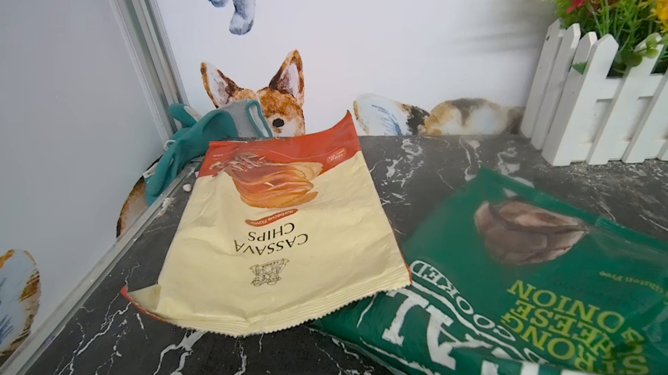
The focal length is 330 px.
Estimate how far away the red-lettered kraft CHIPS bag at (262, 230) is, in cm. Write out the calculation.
Real size ~ 18.5 cm
Edges: (162, 267), (375, 190)
Size in the image = sqrt((375 - 162)**2 + (267 - 190)**2) = 226 px
Depth = focal length * real size / size in the image = 330 * 18.5 / 226 = 27.0 cm
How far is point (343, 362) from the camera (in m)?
0.21
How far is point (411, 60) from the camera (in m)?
0.42
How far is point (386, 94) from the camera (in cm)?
44.8
